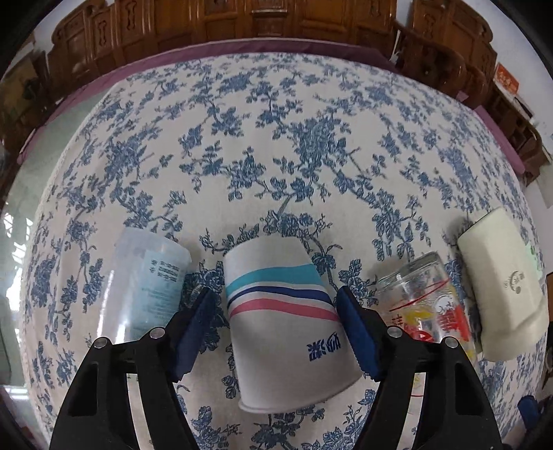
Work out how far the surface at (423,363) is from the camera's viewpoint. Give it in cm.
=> It's about 5.5 cm away.
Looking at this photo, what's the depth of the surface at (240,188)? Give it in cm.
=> 18.3 cm.
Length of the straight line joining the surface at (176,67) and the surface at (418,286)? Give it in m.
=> Straight line: 0.507 m.
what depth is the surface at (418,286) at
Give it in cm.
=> 10.5 cm from the camera.
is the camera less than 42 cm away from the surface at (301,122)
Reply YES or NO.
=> YES.
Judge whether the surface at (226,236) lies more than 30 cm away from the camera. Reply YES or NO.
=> NO.
